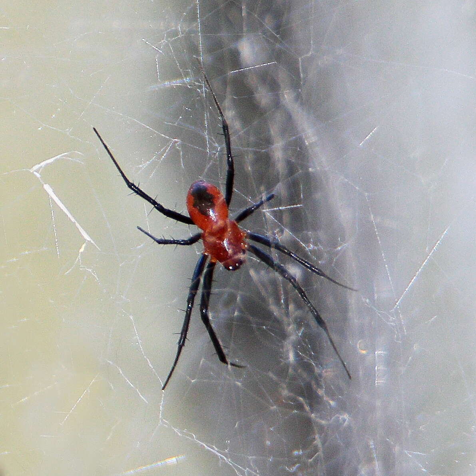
1. How long do you think the spider at pixel column 224, row 245 is?
1) 19 mm 2) 29 mm
1) 19 mm
